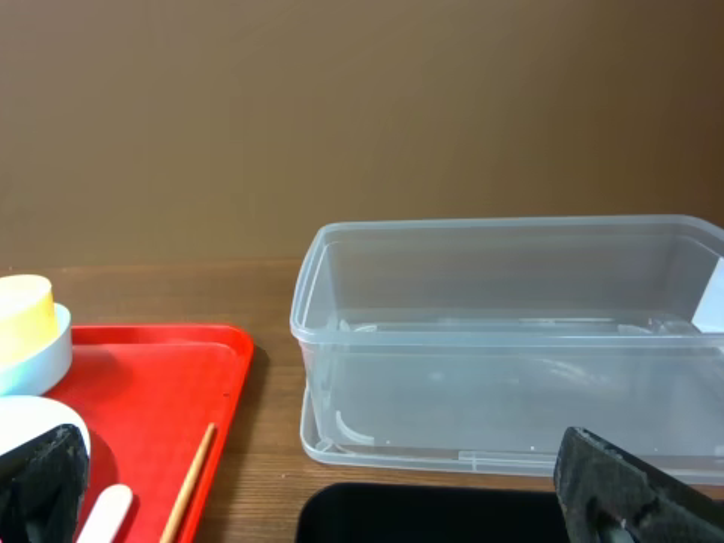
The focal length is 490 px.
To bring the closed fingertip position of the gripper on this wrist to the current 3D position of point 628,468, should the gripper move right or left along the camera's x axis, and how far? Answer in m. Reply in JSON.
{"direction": "right", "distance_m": 0.049}

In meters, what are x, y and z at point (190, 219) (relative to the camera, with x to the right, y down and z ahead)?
(-0.219, -0.066, 0.609)

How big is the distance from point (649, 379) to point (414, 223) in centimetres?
21.3

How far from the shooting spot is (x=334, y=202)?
59.9 cm

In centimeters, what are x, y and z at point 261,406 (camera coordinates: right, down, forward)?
(-8.0, 10.7, 38.2)

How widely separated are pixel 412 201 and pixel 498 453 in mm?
342

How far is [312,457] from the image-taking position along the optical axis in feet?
1.091

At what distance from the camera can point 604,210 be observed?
60.3 centimetres

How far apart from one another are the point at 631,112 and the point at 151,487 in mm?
585

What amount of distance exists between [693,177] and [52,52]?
2.425ft

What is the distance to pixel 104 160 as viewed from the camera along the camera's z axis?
57.4 cm

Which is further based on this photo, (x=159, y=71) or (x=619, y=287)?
(x=159, y=71)

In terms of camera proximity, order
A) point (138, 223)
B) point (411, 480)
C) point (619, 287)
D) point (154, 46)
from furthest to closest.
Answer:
point (138, 223) → point (154, 46) → point (619, 287) → point (411, 480)

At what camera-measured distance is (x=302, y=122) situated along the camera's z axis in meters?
0.556

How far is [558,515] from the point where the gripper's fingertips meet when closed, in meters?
0.208

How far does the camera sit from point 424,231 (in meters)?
0.429

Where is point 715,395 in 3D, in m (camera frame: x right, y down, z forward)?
(0.201, 0.071, 0.295)

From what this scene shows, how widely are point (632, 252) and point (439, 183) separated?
22.7cm

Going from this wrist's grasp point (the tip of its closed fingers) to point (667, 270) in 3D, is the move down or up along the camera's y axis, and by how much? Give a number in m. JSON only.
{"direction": "up", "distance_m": 0.035}

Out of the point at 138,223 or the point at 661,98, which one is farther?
the point at 138,223

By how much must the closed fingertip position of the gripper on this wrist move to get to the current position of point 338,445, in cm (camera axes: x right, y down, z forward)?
(-0.8, 8.6, 24.2)

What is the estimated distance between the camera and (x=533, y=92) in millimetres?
542

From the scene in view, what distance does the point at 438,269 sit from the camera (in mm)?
450

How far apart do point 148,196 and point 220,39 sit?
8.29 inches

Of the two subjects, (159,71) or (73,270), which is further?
(73,270)

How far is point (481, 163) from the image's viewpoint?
578 mm

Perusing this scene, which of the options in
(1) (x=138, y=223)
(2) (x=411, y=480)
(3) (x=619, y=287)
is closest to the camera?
(2) (x=411, y=480)
